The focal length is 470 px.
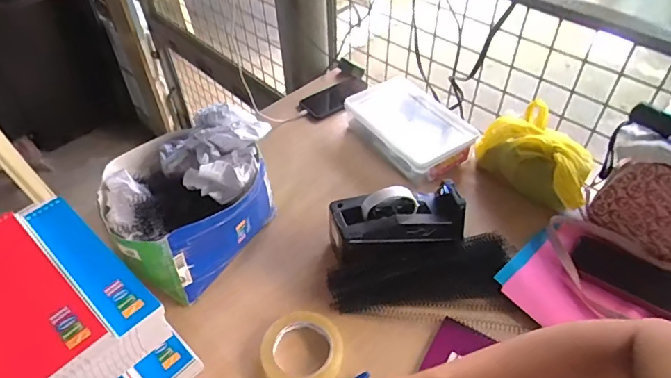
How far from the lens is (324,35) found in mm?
1094

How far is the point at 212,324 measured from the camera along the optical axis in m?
0.669

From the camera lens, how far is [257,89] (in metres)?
1.431

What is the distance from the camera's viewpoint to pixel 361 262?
734mm

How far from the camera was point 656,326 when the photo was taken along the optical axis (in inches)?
13.10

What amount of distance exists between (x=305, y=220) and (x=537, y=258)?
0.374m

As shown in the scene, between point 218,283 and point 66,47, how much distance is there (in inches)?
81.34

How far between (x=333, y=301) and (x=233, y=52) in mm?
1051

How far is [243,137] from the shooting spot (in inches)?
26.80

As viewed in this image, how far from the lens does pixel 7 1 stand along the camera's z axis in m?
1.891

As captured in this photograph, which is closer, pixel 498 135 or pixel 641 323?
pixel 641 323

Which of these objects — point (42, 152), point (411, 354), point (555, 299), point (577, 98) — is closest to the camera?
point (411, 354)

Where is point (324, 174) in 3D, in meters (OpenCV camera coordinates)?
(-0.022, -0.027, 0.888)

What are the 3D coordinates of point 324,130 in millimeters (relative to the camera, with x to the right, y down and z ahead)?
(-24, -122, 982)

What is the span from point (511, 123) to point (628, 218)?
0.782 ft

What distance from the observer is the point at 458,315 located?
0.658 metres

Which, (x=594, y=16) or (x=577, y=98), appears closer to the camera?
(x=594, y=16)

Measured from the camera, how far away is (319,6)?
1.039 meters

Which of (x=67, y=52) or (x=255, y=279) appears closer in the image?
(x=255, y=279)

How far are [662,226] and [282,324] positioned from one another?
0.582m

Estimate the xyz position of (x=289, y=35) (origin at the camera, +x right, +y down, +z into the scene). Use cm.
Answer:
(-11.2, -37.0, 112.8)

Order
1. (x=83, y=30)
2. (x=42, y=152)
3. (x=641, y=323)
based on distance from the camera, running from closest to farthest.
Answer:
(x=641, y=323), (x=83, y=30), (x=42, y=152)

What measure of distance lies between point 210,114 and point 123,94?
2.147 m
